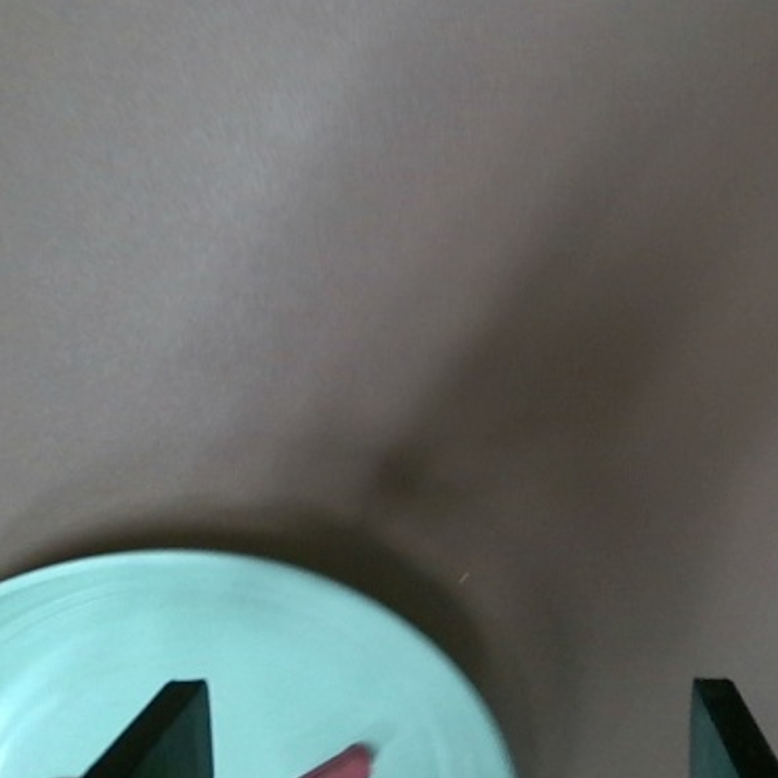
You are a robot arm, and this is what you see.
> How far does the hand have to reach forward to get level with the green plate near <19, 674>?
5.9 cm
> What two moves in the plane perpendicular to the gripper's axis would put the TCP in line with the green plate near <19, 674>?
Left by 12.6 cm, down by 2.3 cm
